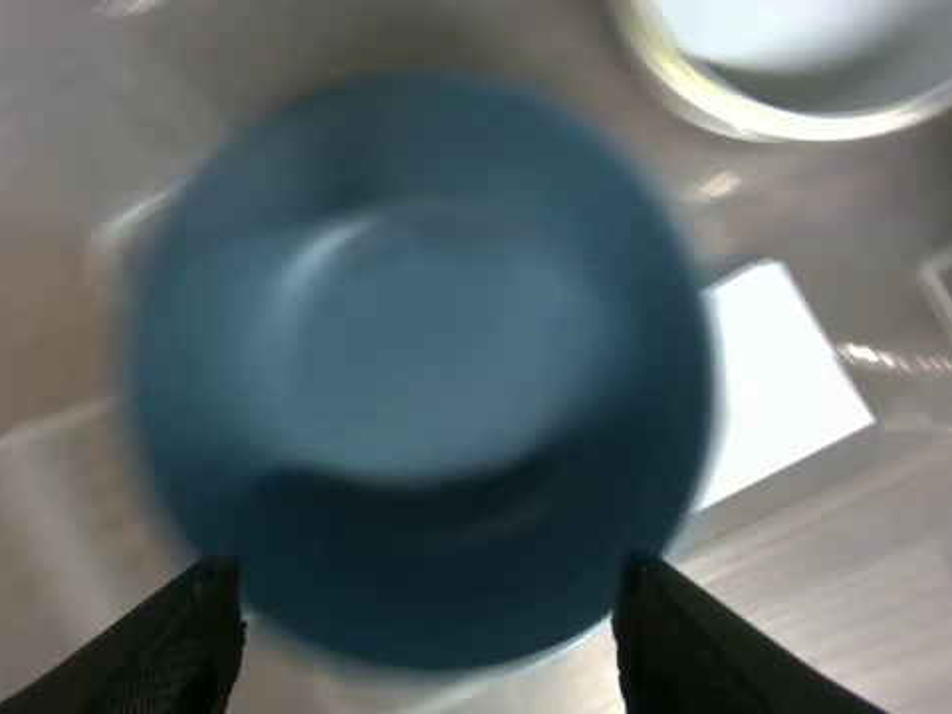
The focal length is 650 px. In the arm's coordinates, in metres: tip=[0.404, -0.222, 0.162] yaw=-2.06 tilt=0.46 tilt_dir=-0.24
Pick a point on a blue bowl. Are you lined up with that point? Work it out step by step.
Blue bowl: at (419, 389)
Where the gripper would land: (457, 451)
Offset right in the picture ≈ -0.013 m
Offset up in the picture ≈ 0.022 m
Picture right, in the arm's axes = (cos(yaw), sin(yaw)) = (cos(-2.06), sin(-2.06)) = (-0.470, -0.883)
Picture up, in the arm's axes = (-sin(yaw), cos(yaw)) = (0.883, -0.470)
Move = offset right × picture right + offset up × picture up = -0.013 × (-0.470, -0.883) + 0.022 × (0.883, -0.470) = (0.026, 0.001) m
Target = tip + move = (0.404, -0.222) + (0.026, 0.001) = (0.430, -0.221) m
Distance to move = √(0.026² + 0.001²) = 0.026 m
Lined up (within 0.02 m)? 0.026 ≥ 0.02, so no
